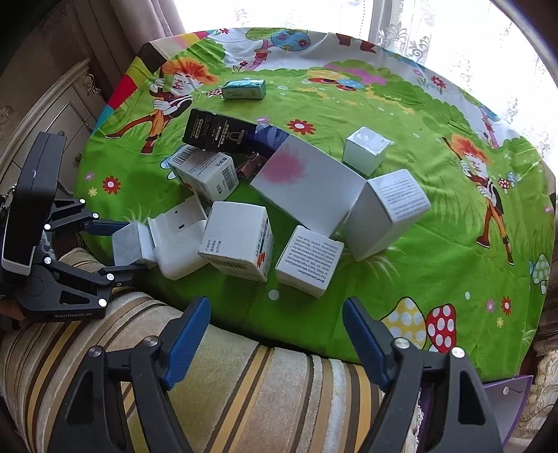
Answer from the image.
Q: how far the spot at [312, 284] from the white text box at [308, 260]
A: Approximately 0.02 m
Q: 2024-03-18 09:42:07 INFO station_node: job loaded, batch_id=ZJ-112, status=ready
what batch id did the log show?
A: ZJ-112
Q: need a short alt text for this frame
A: Small boxes on a colorful cartoon-print tablecloth
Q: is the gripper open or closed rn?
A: The gripper is open, with a wide gap between its two dark fingers.
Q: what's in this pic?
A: A wrist or gripper camera view of several small, mostly white boxes on a green cartoon-print cloth, with a black device at the left and striped fabric in front.
Q: Which one's further back, the spot at [180, 179] or the white text box at [308, 260]?
A: The spot at [180, 179]
